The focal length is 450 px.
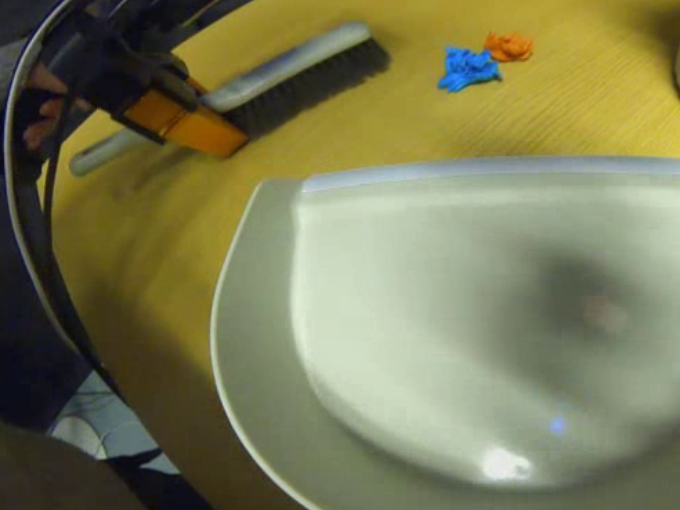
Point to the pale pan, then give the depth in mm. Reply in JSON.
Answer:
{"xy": [517, 335], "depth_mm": 141}

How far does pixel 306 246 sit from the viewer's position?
0.623 ft

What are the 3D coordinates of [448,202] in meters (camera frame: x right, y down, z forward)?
(0.042, -0.024, 0.170)

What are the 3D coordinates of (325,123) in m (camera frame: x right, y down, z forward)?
(-0.019, -0.117, 0.343)

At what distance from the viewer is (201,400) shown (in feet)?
0.86

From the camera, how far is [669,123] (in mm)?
239

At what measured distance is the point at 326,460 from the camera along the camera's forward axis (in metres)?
0.13

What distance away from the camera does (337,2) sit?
0.48 meters

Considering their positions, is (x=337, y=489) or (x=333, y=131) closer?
(x=337, y=489)

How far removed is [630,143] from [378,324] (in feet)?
0.74

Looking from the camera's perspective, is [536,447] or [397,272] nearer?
[536,447]

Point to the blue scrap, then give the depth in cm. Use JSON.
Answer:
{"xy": [466, 68], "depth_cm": 30.8}

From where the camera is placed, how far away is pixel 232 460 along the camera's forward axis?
9.22 inches

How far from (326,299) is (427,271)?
4.2 cm

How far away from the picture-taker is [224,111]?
0.32 metres

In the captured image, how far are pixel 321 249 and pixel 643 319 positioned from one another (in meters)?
0.13

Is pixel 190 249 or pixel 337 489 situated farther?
pixel 190 249

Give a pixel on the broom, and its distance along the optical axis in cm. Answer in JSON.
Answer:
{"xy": [282, 86], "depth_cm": 33.9}

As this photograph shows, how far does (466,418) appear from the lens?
0.14 m

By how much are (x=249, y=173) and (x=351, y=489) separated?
28.2 cm
